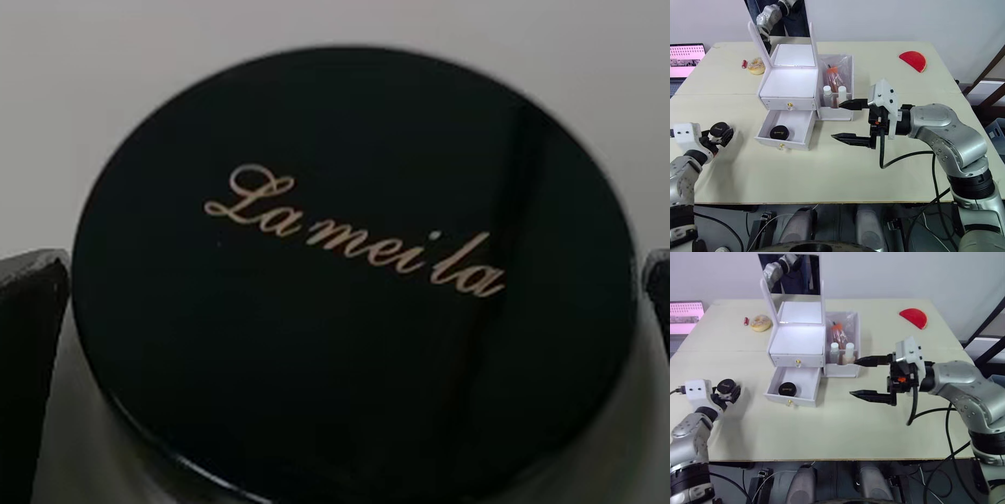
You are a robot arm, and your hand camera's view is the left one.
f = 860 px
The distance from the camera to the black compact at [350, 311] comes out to 7.8 centimeters.
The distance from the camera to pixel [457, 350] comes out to 7.7 centimeters.
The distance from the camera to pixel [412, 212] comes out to 8.3 centimeters.
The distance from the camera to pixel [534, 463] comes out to 7.3 centimeters.
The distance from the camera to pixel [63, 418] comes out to 9.6 centimeters.
